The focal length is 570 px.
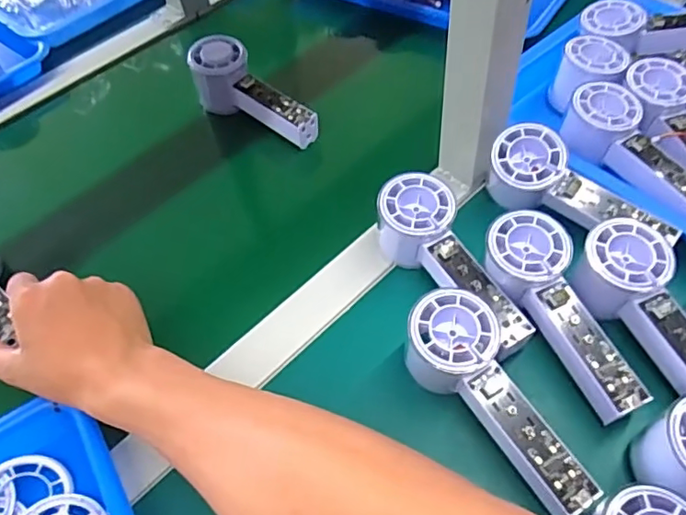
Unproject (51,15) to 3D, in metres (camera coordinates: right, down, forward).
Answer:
(-0.373, -0.311, 0.730)

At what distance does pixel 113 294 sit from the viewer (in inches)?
15.85

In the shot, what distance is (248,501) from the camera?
0.277 m

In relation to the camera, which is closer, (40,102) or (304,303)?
(304,303)

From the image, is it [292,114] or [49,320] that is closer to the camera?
[49,320]

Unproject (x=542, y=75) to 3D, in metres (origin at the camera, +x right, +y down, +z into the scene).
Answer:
(0.198, -0.181, 0.566)

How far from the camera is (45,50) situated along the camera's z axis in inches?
26.65

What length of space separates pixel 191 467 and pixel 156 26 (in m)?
0.596

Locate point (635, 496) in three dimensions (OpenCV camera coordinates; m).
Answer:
(0.154, 0.126, 0.300)

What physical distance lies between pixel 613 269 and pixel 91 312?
0.350 m

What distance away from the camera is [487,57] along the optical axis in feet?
1.317

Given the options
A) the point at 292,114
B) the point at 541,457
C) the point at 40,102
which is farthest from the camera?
the point at 40,102

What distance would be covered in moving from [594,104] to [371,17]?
349 mm

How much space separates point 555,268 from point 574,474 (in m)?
0.134

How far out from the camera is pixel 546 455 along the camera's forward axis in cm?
33.9

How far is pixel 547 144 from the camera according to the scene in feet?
1.471

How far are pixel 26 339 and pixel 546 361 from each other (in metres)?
0.355

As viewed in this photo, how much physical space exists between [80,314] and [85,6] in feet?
1.772

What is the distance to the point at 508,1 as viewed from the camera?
0.375 metres

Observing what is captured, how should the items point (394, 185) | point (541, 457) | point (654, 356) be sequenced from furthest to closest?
point (394, 185) → point (654, 356) → point (541, 457)

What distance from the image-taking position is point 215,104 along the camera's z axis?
1.967 feet

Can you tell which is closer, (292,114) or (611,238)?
(611,238)

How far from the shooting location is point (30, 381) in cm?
37.3
